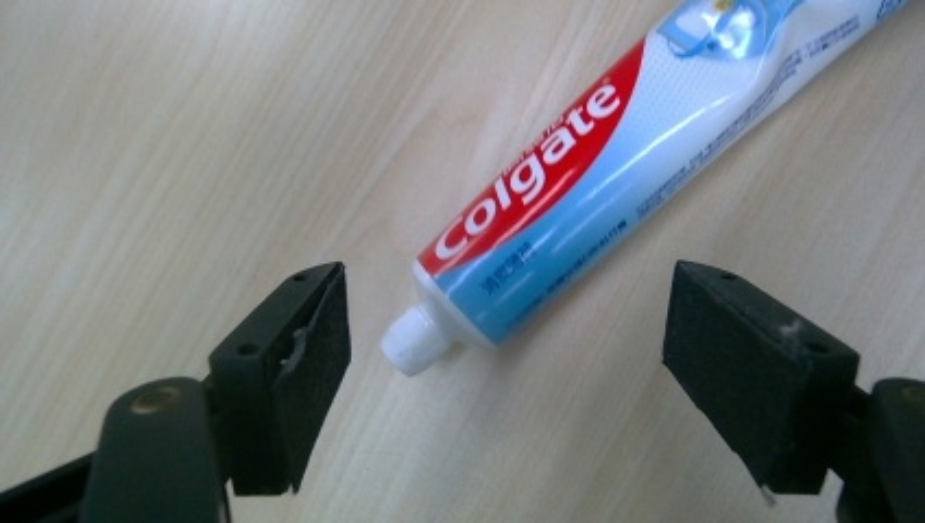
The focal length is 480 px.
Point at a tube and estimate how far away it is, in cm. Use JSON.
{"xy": [609, 186], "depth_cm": 13.1}
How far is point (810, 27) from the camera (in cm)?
13.2
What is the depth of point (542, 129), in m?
0.174
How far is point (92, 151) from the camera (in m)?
0.217
